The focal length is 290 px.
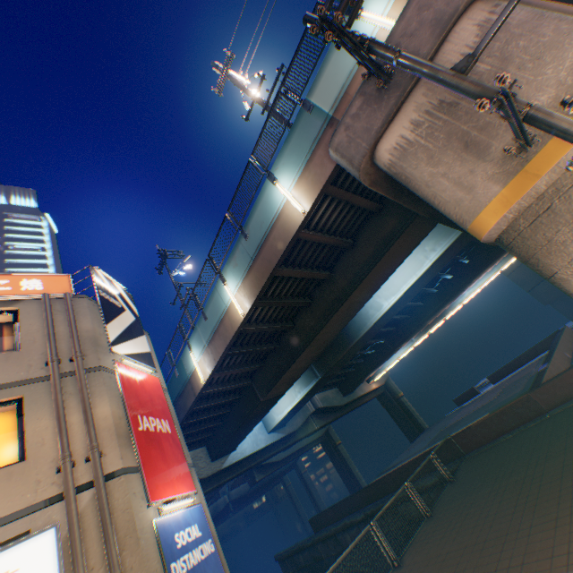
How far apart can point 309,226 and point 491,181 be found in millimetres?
6011

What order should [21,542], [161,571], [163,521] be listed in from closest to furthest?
[21,542]
[161,571]
[163,521]

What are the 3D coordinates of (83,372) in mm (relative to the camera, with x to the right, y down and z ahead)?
(-5568, 2372, 7867)

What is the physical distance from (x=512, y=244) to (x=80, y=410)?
10.5 metres

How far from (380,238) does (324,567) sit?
76.4 feet

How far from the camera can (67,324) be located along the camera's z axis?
9.01m

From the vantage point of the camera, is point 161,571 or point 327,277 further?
point 327,277

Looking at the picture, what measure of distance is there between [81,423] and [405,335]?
2603cm

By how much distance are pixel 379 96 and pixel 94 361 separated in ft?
34.3

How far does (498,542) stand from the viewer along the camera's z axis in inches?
249

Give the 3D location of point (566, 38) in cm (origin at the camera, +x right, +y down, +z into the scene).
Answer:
(431, -382, 442)

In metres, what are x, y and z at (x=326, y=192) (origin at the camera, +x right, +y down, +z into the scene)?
(1.26, -2.99, 9.08)

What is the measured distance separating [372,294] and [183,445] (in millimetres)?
9970

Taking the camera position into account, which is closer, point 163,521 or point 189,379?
point 163,521

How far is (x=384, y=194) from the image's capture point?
25.5 ft

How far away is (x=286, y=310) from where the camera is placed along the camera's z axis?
13.9 metres

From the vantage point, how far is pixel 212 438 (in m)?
21.0

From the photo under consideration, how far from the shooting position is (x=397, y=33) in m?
6.19

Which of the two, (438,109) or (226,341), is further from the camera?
(226,341)

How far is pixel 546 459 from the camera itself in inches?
324

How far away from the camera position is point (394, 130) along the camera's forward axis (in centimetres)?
638

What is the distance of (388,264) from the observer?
12.0 metres

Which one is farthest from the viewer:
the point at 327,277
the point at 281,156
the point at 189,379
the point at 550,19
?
the point at 189,379
